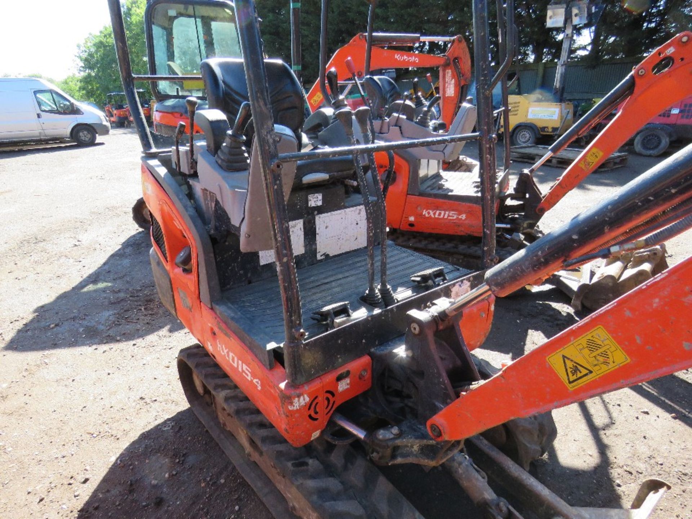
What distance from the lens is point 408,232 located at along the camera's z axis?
16.7ft

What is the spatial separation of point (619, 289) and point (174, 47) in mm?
6255

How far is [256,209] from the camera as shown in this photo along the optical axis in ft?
6.07

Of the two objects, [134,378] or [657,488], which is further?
[134,378]

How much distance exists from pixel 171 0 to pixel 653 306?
6583 millimetres

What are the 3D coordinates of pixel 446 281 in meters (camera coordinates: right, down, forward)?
(0.55, 0.12, 2.47)

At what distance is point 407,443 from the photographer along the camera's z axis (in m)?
1.80

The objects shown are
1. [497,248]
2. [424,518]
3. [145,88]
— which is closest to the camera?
[424,518]

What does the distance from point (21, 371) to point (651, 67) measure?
5486 millimetres

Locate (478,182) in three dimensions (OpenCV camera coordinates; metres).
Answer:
(1.52, -0.89, 5.19)

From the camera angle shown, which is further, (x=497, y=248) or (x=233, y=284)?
(x=497, y=248)

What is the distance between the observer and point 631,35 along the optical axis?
15.6 m

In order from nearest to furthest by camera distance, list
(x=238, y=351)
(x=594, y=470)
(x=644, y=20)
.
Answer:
1. (x=238, y=351)
2. (x=594, y=470)
3. (x=644, y=20)

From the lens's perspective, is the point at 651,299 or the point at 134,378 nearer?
the point at 651,299

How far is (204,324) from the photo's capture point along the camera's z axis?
245 cm

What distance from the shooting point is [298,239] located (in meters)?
2.72

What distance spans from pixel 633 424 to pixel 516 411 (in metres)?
2.01

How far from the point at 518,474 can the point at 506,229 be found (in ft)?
11.2

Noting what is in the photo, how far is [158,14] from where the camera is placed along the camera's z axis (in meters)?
5.98

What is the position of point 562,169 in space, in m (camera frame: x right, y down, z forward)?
(4.89, -2.03, 10.22)

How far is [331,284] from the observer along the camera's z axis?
8.45ft

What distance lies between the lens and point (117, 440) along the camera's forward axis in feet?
9.38

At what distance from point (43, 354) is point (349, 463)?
3074 mm
